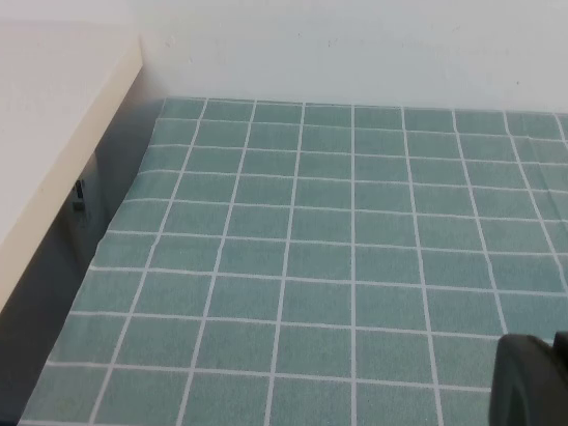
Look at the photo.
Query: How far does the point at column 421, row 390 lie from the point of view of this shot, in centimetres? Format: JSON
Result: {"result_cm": 35.7}
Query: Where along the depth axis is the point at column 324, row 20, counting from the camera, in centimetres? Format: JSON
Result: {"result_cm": 56.7}
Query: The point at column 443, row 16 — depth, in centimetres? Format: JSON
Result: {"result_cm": 55.6}
